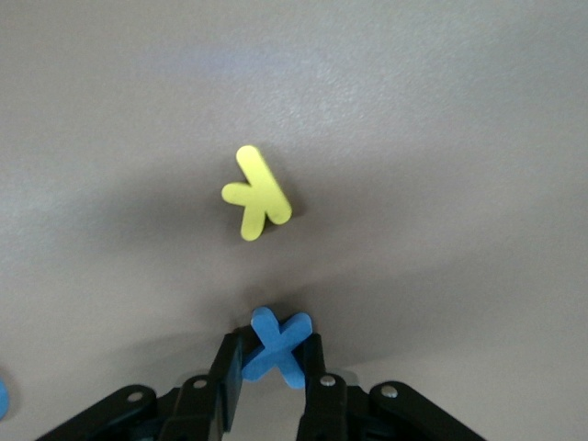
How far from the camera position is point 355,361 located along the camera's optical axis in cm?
15.9

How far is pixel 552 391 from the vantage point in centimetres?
16.2

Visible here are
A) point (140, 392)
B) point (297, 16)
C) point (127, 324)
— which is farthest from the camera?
point (127, 324)

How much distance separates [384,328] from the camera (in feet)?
0.512

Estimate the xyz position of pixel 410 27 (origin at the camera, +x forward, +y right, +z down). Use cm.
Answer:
(13.4, 4.3, -7.4)

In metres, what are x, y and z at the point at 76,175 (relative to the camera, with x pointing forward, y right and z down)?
(0.144, -0.090, -0.019)

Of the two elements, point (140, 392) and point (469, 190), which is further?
point (469, 190)

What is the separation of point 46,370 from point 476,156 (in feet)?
0.688

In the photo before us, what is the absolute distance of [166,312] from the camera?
155 mm

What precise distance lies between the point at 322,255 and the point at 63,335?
4.75 inches

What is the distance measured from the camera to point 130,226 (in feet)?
0.487

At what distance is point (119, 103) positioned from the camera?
0.139 meters

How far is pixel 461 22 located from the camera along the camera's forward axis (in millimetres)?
134

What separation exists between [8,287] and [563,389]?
25.2 cm

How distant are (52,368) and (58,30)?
14.4 cm

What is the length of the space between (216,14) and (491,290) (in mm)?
159

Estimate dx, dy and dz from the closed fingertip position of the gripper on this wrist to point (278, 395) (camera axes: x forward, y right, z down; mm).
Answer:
(-1, 3, 20)

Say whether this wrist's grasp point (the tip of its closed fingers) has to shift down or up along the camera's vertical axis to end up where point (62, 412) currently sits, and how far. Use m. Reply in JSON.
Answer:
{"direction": "down", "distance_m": 0.029}

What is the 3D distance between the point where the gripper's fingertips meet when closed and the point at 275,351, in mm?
13

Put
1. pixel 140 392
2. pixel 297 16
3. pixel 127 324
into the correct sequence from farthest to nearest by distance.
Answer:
1. pixel 127 324
2. pixel 297 16
3. pixel 140 392

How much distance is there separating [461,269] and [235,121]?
113 mm

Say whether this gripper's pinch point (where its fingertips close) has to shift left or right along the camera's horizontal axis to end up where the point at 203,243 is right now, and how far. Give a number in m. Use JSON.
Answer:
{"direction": "left", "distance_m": 0.028}

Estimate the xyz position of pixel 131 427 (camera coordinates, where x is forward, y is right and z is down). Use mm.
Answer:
(101, -47, 59)

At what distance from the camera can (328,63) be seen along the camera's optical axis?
0.449ft

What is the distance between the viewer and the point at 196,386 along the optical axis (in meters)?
0.114

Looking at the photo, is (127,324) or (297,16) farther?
(127,324)
